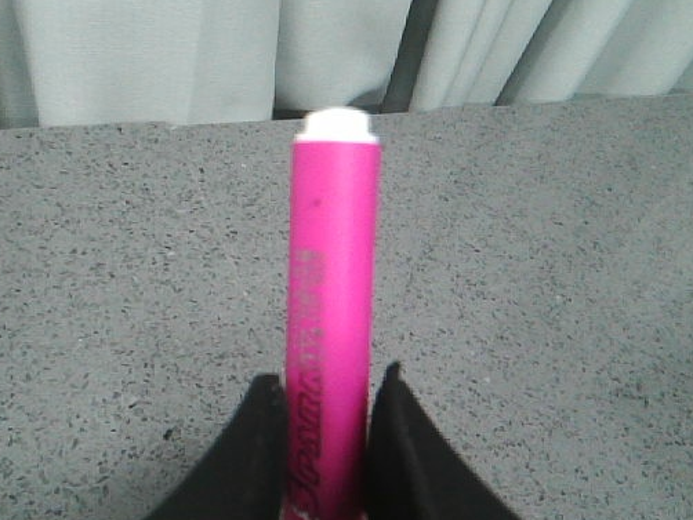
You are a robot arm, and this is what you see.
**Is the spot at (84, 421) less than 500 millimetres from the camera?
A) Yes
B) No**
A

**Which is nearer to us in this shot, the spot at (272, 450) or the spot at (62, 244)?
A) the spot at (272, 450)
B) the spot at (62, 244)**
A

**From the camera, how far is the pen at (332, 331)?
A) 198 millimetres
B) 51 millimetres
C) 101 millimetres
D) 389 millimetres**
C

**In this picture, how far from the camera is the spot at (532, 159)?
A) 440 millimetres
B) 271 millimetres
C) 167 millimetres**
A

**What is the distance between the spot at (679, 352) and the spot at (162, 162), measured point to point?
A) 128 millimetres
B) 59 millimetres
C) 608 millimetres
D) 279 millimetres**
D

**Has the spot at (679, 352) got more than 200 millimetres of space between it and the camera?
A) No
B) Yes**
B

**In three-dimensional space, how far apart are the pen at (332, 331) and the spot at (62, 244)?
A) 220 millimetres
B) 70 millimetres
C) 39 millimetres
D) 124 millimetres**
A

